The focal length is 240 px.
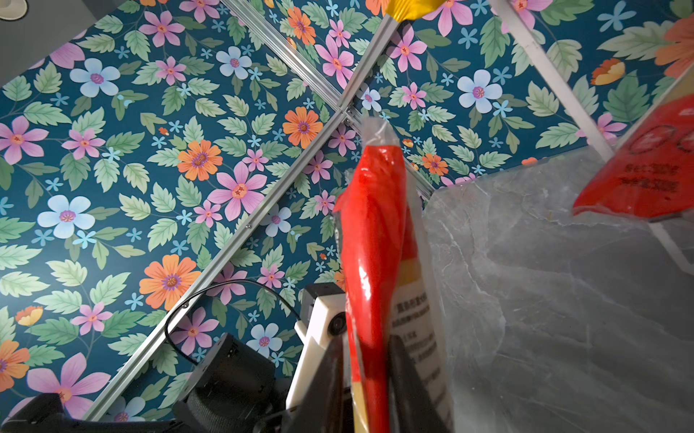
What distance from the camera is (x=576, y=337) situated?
0.27 m

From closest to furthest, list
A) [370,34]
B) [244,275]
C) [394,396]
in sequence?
[394,396] → [370,34] → [244,275]

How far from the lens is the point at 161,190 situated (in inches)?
23.02

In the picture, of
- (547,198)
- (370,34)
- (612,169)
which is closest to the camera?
(612,169)

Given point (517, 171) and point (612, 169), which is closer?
point (612, 169)

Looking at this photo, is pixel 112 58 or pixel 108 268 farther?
pixel 112 58

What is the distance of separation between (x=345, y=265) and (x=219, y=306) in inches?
26.10

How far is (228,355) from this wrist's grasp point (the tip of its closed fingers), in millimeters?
189

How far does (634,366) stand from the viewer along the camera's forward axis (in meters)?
0.22

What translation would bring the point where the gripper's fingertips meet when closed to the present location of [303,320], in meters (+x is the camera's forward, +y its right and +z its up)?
(0.107, -0.048, -0.037)

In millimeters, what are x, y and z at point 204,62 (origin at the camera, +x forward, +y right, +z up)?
(646, -424, 366)

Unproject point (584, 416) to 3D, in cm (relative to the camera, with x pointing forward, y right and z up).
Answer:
(22.8, 20.8, -18.5)

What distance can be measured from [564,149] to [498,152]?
123mm

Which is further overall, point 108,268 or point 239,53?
point 239,53

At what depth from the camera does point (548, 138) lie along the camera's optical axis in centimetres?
48.3

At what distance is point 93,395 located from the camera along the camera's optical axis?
0.50m

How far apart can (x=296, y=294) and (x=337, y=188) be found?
31.6 cm

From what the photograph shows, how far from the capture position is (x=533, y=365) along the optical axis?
287 millimetres

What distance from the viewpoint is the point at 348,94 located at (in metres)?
0.68

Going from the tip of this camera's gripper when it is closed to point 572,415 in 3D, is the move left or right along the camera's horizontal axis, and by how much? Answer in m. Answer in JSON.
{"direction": "right", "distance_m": 0.204}

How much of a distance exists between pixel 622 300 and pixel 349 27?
0.64 meters

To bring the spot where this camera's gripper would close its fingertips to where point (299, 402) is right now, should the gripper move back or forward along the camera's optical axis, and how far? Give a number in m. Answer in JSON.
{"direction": "back", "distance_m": 0.027}

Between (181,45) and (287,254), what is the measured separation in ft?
1.91

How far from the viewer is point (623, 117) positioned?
1.267 feet

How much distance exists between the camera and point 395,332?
0.270 ft

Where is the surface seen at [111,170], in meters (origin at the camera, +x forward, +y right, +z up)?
(0.553, -0.576, 0.081)

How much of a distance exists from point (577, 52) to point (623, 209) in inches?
13.87
